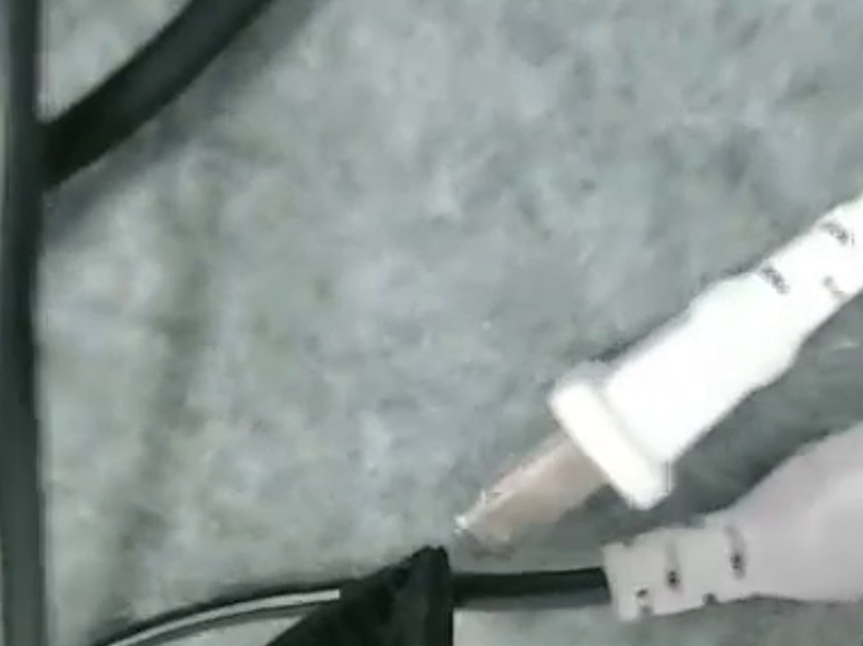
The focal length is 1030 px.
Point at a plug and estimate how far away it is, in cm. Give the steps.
Position in the image: (852, 509)
Opposite edges: (833, 435), (842, 602)
Size in pixels = sqrt((842 - 833)^2 + (602 - 435)^2) = 167 px
Physical size ≈ 1.9 cm
Depth = focal length * physical size / size in pixels = 1030 * 1.9 / 167 = 11.7 cm
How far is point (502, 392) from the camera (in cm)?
11.2
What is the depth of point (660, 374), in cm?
9.1
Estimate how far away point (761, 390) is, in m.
0.11
